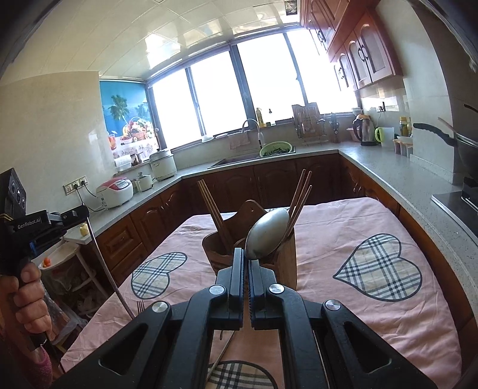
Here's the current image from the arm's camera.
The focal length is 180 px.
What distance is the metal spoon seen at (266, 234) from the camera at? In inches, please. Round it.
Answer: Maybe 4 inches.
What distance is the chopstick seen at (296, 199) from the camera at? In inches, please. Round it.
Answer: Maybe 10 inches.
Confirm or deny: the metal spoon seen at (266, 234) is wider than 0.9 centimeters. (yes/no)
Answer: yes
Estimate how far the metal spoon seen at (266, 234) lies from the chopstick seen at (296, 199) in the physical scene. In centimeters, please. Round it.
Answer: approx 17 centimeters
